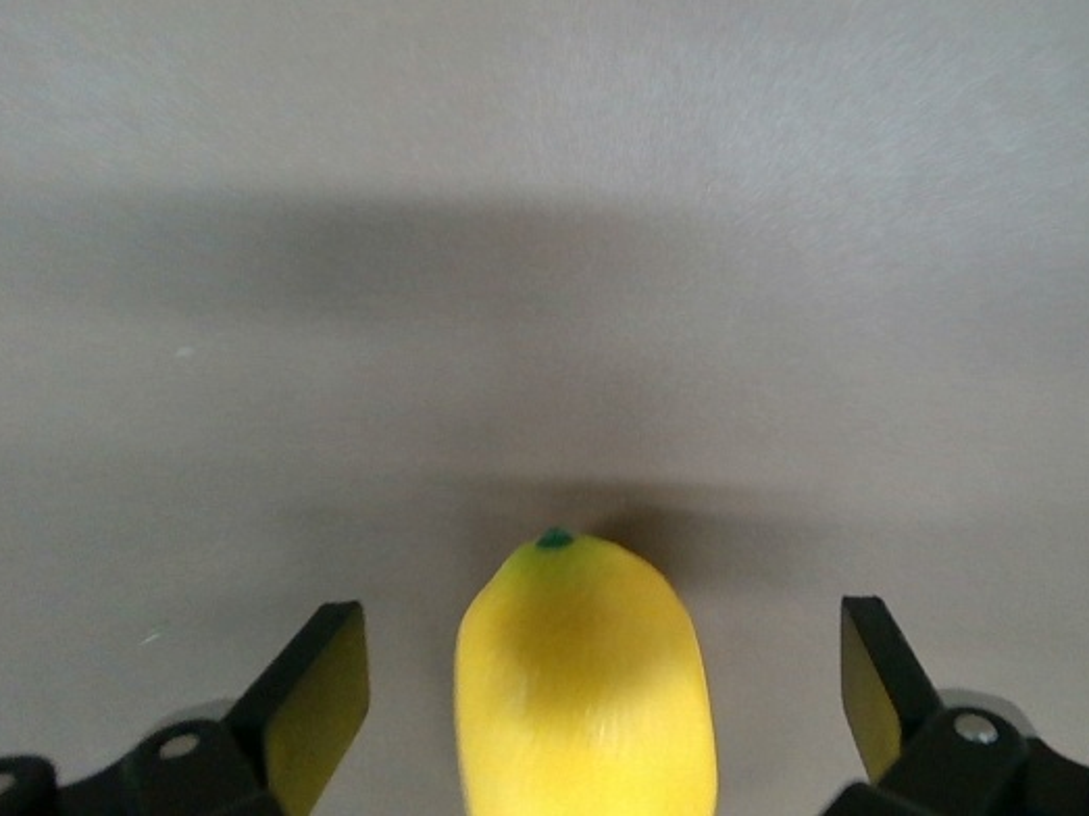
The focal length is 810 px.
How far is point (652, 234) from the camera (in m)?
0.204
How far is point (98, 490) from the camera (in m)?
0.213
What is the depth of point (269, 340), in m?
0.207
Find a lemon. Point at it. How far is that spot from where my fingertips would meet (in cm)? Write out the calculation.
Where the fingertips would meet: pixel (603, 613), depth ≈ 16.4 cm
Lemon: pixel (584, 712), depth ≈ 16.5 cm
Forward = object depth − fingertip depth = 16.5 − 16.4 = 0.1 cm
Right of the fingertips ≈ -0.4 cm
Down from the fingertips ≈ 2.1 cm
Straight-line distance = √(forward² + right² + down²) = √(0.1² + (-0.4)² + 2.1²) = 2.1 cm
